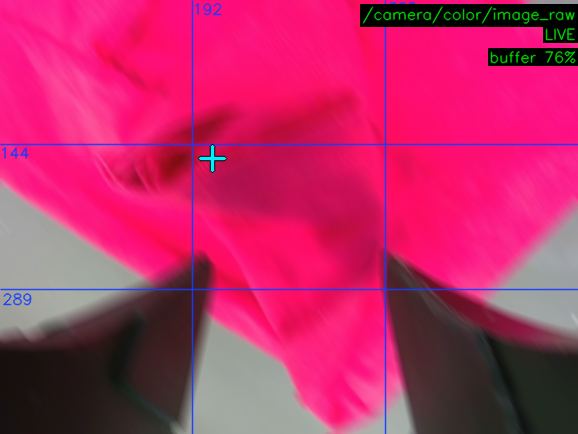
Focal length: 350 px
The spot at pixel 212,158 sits 55 millimeters from the gripper's fingertips.
